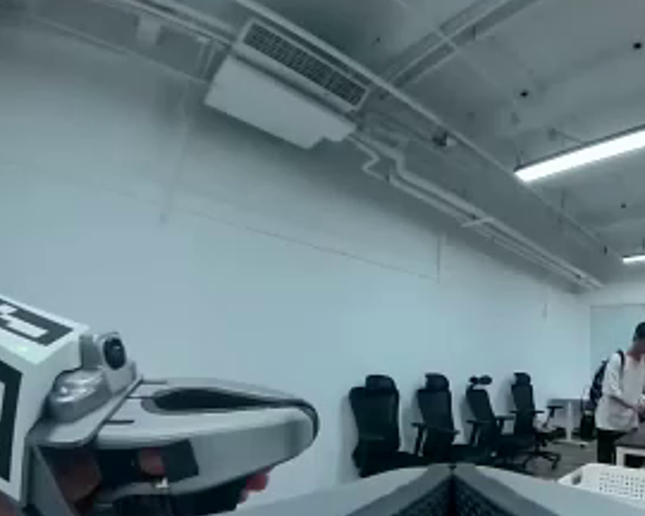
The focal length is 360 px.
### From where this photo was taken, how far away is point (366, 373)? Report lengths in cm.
The depth is 298.4 centimetres.

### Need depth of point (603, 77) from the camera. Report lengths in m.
Estimated at 2.169 metres.

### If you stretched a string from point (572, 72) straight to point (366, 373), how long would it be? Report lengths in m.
Somewhere around 3.060 metres.

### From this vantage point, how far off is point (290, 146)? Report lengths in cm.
301.6 centimetres.

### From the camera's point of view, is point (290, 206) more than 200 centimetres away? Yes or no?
Yes

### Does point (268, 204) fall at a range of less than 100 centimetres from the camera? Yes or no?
No

